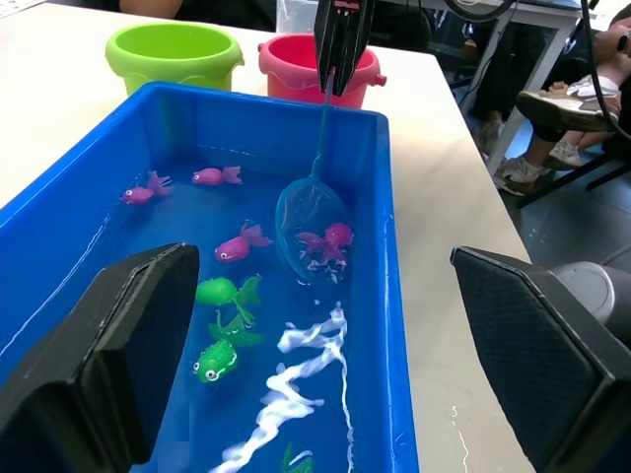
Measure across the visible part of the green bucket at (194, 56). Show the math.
Actual size ≈ 11.0 cm
Endpoints: (108, 60), (242, 54)
Size in the image = √((242 - 108)² + (60 - 54)²) = 134 px
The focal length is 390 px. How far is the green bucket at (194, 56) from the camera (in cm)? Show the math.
Distance from the camera = focal length · actual size / size in the image = 390 · 11.0 / 134 = 32.0 cm
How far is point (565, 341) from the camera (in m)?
0.062
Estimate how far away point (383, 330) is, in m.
0.160
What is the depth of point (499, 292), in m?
0.080
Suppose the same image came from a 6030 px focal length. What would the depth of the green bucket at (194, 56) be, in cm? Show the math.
Distance from the camera = focal length · actual size / size in the image = 6030 · 11.0 / 134 = 495.0 cm
